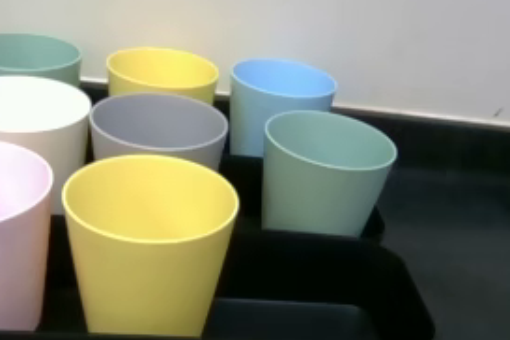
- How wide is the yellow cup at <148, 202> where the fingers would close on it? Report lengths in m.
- Looks like 0.066 metres.
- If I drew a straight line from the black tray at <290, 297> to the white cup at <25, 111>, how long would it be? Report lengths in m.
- The distance is about 0.197 metres.
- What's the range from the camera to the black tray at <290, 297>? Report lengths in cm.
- Around 36.5 centimetres.
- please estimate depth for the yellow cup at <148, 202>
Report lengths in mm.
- Depth: 307 millimetres.
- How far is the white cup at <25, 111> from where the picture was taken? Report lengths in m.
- The white cup at <25, 111> sits about 0.367 metres away.
